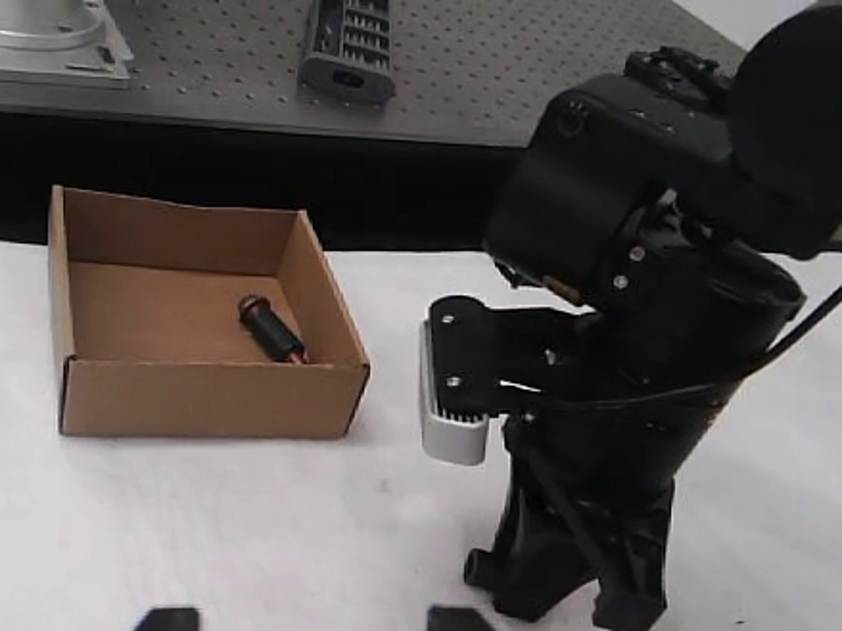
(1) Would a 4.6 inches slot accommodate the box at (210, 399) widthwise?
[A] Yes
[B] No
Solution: [B] No
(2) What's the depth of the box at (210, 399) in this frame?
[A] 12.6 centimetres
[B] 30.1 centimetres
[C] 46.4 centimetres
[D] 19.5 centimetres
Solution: [C] 46.4 centimetres
